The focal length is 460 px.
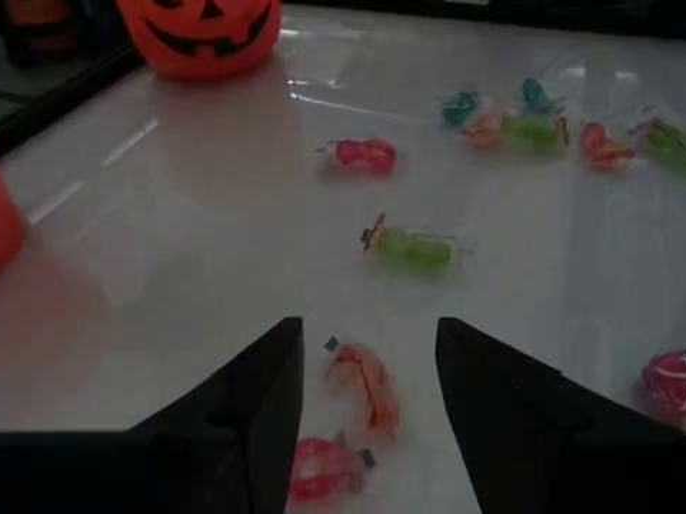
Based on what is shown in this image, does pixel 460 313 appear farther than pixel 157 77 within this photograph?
No

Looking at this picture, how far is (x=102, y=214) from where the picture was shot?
0.321m

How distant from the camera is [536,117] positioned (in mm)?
366

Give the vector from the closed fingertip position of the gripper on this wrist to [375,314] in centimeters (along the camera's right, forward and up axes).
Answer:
(1.0, 14.3, -1.1)

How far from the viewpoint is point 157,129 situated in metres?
0.399

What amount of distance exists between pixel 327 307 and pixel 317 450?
0.083 metres

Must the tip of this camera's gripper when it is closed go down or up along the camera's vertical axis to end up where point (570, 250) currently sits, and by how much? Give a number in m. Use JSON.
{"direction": "up", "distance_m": 0.024}

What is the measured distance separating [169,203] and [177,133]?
0.095 metres

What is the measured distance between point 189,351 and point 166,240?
0.092 m

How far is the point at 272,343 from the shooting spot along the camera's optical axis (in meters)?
0.088

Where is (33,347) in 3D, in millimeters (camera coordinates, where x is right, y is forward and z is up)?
(-168, 244, -49)

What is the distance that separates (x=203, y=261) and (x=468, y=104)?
10.14 inches

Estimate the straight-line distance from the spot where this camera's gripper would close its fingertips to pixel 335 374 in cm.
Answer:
12.2

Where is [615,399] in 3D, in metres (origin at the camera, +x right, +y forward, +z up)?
(0.126, 0.214, -0.066)

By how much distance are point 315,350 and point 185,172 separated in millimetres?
194

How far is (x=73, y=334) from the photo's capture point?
250 millimetres

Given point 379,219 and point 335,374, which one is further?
point 379,219

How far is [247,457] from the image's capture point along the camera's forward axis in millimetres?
61

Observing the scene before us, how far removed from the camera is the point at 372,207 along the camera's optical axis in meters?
0.316

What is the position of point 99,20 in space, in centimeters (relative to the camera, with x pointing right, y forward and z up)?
(-118.6, 221.1, 115.1)

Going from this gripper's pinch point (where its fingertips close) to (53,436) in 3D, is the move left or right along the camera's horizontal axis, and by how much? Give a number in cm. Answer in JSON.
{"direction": "left", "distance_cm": 3.0}

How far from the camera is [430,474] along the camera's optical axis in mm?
193

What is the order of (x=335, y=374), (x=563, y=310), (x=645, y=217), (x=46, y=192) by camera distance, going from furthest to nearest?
1. (x=46, y=192)
2. (x=645, y=217)
3. (x=563, y=310)
4. (x=335, y=374)

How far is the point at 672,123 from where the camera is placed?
0.374 m

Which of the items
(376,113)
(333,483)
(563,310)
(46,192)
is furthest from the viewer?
(376,113)

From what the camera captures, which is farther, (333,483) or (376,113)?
(376,113)

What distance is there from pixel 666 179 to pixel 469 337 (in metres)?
0.313
